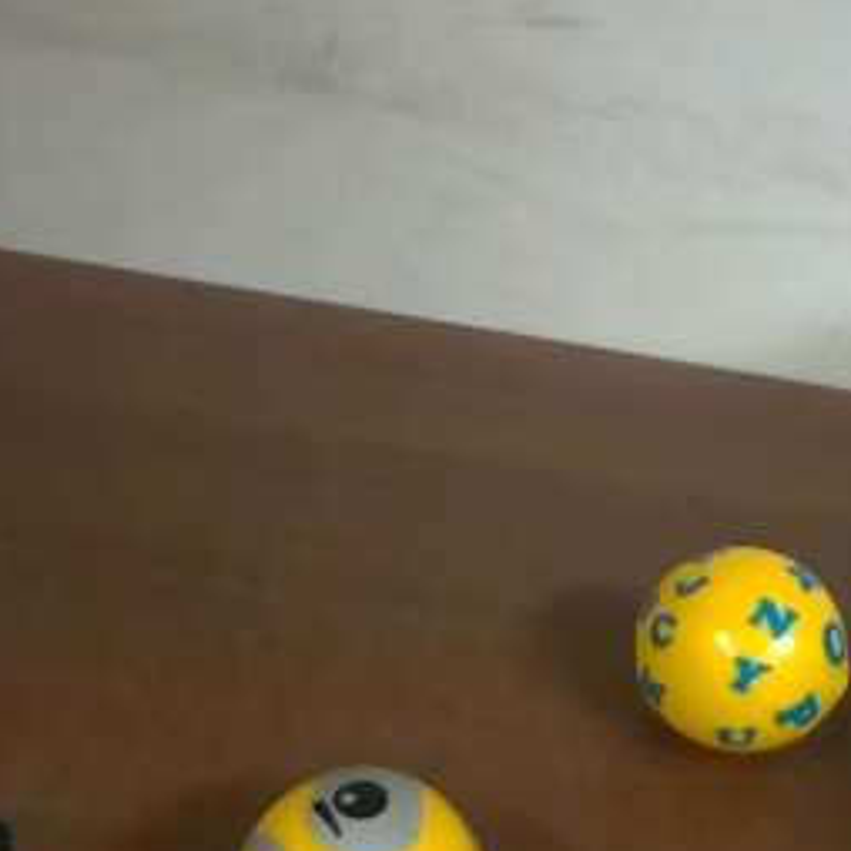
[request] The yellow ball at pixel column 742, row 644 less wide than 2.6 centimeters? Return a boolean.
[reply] false
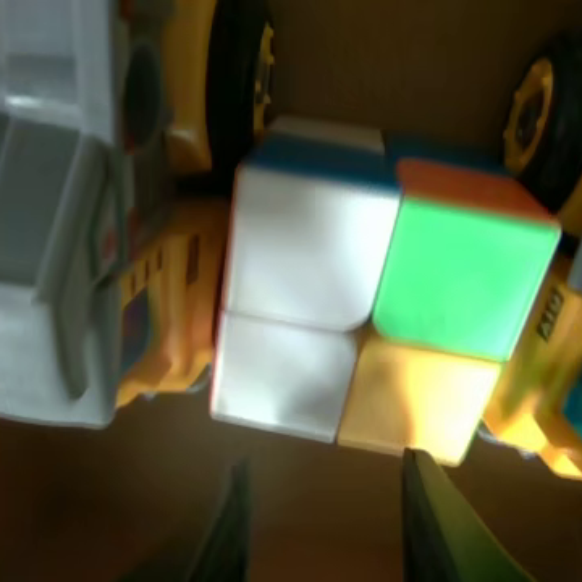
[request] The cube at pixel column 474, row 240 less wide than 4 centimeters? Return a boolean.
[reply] true
